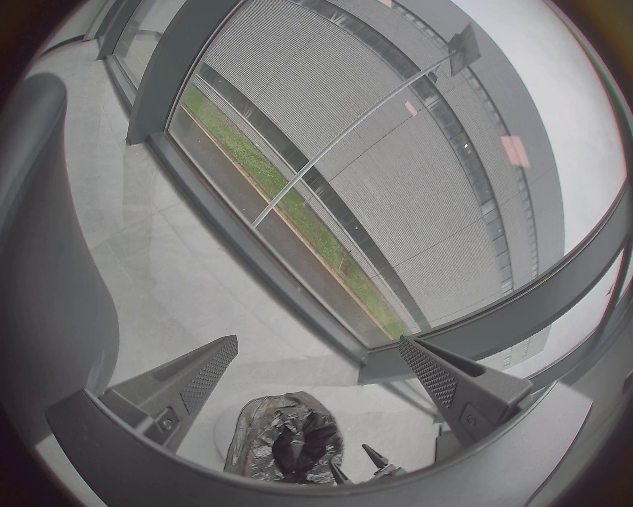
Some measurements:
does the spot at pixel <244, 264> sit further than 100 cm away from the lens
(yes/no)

No

